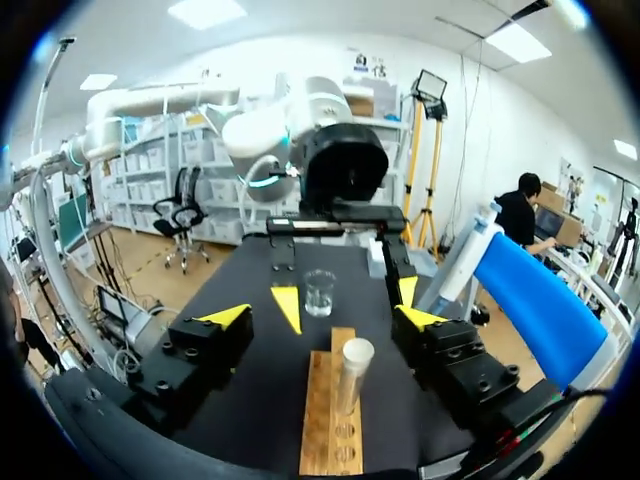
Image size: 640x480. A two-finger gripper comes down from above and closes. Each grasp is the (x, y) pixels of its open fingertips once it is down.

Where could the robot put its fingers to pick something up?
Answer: [[300, 289], [339, 291]]

